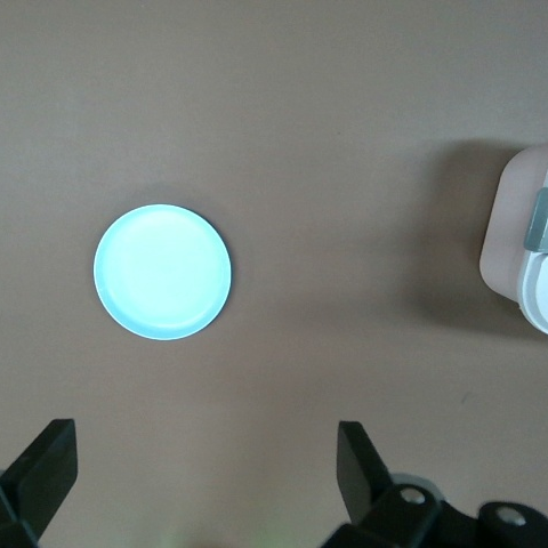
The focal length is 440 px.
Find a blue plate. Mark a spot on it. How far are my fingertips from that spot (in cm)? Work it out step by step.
Where the fingertips would meet: at (206, 446), depth ≈ 16.4 cm
Blue plate: at (162, 271), depth ≈ 61.3 cm
Ahead = object depth - fingertip depth = 61.3 - 16.4 = 44.9 cm
Right of the fingertips ≈ -8.9 cm
Down from the fingertips ≈ -7.3 cm
Total distance = sqrt(ahead^2 + right^2 + down^2) = sqrt(44.9^2 + (-8.9)^2 + (-7.3)^2) = 46.4 cm
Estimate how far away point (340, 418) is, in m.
0.653
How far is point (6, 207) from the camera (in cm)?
60.4
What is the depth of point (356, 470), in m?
0.126
